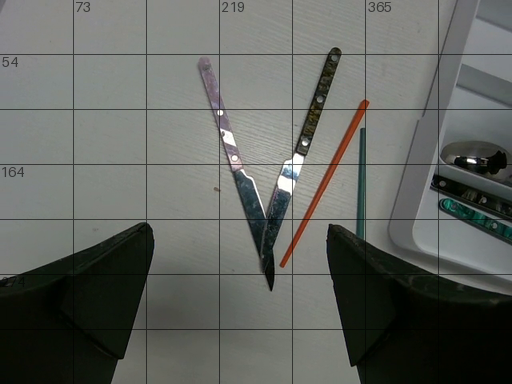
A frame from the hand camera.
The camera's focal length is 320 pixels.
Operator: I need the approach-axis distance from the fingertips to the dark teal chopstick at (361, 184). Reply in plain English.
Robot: The gripper's remaining advance to be level with the dark teal chopstick at (361, 184) is 12.8 centimeters.
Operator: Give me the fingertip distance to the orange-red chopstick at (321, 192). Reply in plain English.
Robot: The orange-red chopstick at (321, 192) lies roughly 18.1 centimeters from the fingertips.
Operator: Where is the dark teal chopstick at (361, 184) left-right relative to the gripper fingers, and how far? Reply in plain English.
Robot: Lining my fingers up with the dark teal chopstick at (361, 184) takes a sideways move of 11.7 centimeters right.
